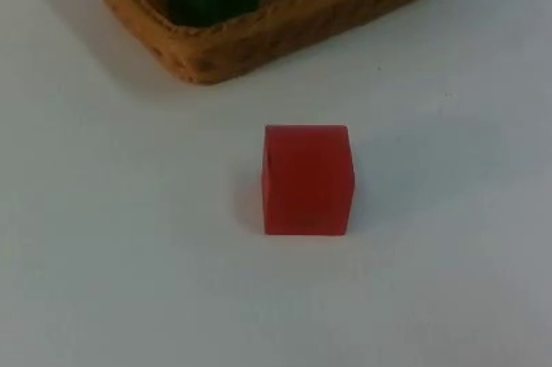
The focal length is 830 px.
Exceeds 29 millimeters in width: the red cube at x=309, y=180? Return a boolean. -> True
